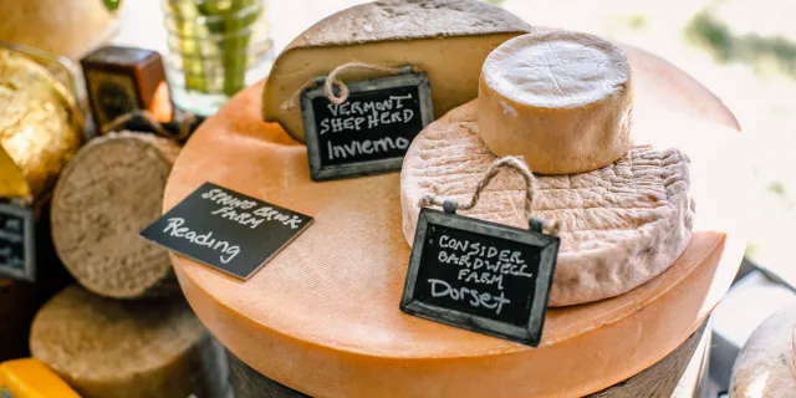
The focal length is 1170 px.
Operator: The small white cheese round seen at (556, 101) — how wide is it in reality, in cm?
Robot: 9.1 cm
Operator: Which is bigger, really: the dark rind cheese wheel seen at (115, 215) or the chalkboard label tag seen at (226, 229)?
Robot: the dark rind cheese wheel
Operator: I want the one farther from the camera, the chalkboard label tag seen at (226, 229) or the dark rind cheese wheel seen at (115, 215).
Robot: the dark rind cheese wheel
